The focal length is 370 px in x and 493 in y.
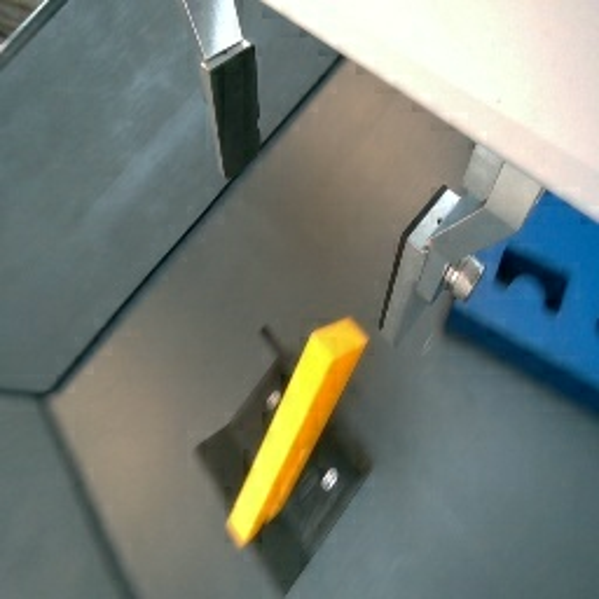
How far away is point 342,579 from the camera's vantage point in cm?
31.3

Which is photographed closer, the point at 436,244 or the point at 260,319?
the point at 436,244

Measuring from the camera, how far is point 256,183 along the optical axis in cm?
43.6

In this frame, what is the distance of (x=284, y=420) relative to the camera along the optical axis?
0.822 feet

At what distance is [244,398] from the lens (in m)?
0.371

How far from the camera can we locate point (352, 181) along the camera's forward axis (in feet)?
1.352

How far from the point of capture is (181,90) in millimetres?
402

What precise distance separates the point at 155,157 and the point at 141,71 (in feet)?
0.222

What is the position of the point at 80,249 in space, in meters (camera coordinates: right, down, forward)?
(-0.232, -0.041, 0.396)

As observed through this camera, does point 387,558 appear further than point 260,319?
No

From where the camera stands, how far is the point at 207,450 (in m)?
0.332

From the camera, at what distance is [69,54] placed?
0.366 m

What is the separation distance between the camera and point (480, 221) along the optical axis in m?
0.095

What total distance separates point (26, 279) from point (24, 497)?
165 mm

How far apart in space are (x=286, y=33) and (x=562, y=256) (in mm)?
337

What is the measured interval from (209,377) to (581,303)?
0.337 meters

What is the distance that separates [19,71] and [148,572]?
0.387 m

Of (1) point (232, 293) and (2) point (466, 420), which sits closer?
(2) point (466, 420)

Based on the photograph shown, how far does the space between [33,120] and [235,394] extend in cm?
29.2

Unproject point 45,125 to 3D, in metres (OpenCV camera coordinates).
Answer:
(-0.253, -0.134, 0.369)

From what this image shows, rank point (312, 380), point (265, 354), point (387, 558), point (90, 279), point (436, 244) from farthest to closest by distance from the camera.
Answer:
point (90, 279)
point (265, 354)
point (387, 558)
point (312, 380)
point (436, 244)

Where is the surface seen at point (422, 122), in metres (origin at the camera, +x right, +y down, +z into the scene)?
(0.148, -0.151, 0.415)

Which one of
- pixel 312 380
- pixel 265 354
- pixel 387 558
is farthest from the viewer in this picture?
pixel 265 354
